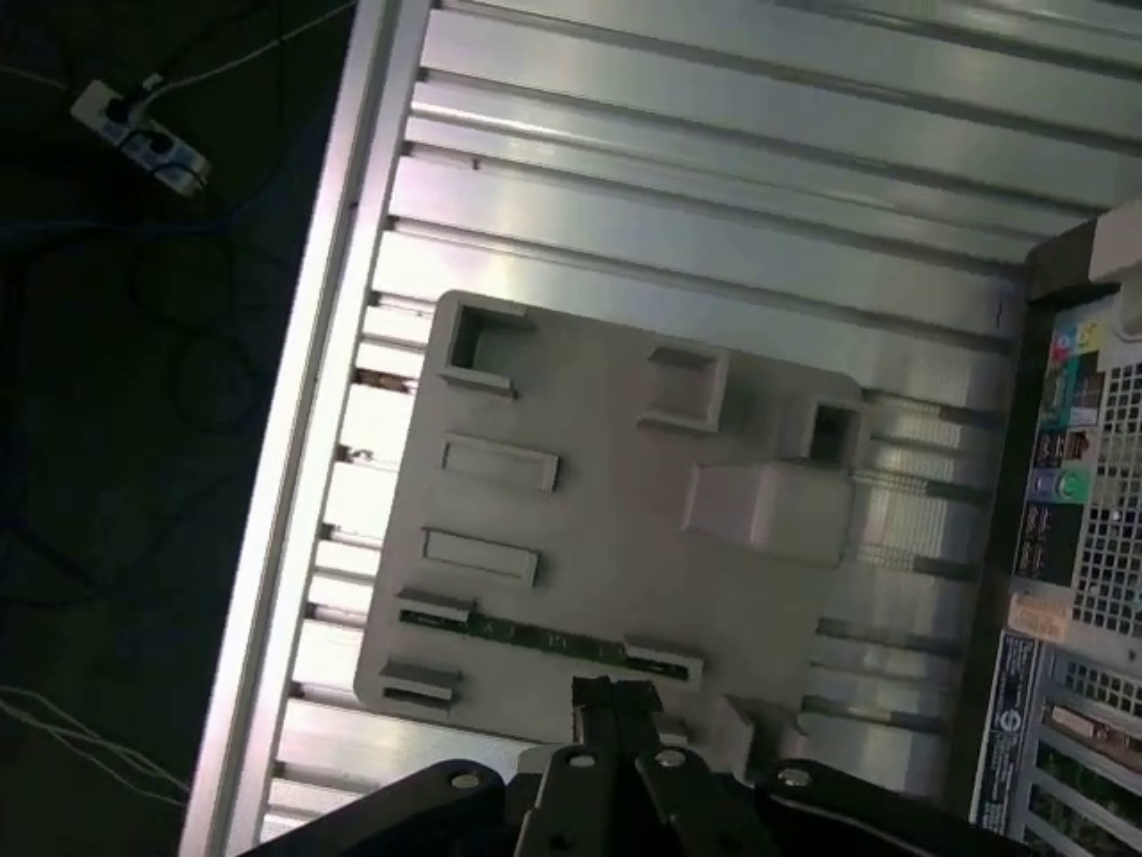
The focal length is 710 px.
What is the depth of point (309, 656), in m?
0.350
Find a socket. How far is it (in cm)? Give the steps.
Position in the image: (145, 141)
Endpoints: (83, 94), (202, 184)
Apparent span = √((202 - 83)² + (184 - 94)²) = 149 px
True span ≈ 23.5 cm
Distance = focal length · true span / apparent span = 710 · 23.5 / 149 = 112.0 cm
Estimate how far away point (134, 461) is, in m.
1.154
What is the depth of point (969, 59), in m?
0.366
